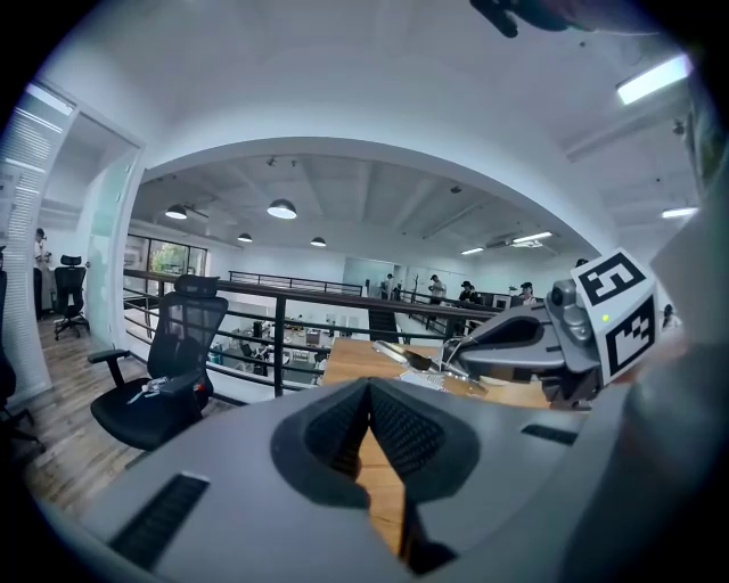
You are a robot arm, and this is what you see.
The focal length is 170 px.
### How far off is the spot at pixel [334, 313] from whoever took this picture in m? Roughly is fine.
6.0 meters.

### The spot at pixel [371, 179] and the spot at pixel [379, 237]: which one is nearer to the camera?
The spot at pixel [371, 179].

### Of the spot at pixel [434, 191] and the spot at pixel [515, 257], which sits deeper in the scene?
The spot at pixel [515, 257].

### Quick sanity check: the spot at pixel [459, 153] more than 2.2 meters out from the camera?
No.

### How far off is the spot at pixel [439, 251] from whoever took this picture in m? Roughly is fine.
5.8 meters.

